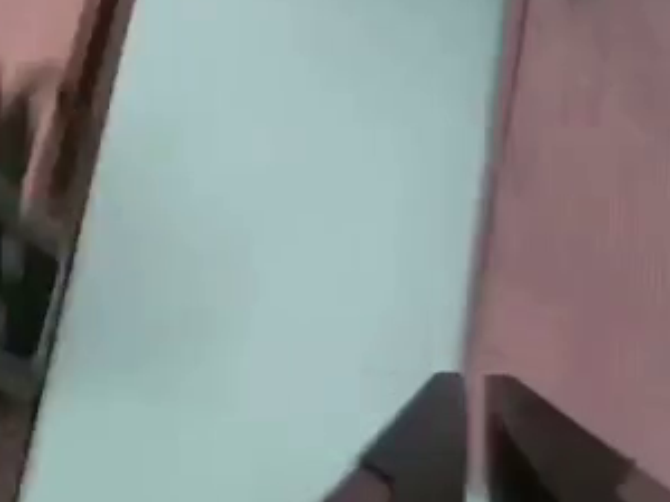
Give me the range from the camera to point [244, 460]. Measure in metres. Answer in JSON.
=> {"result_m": 0.231}
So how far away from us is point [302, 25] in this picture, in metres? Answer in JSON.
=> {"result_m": 0.301}
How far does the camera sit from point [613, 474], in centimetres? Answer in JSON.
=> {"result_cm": 7.0}
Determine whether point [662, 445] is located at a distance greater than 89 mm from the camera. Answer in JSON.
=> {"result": true}
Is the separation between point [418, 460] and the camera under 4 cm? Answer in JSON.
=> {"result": false}
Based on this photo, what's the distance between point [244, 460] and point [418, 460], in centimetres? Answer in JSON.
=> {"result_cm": 16.8}
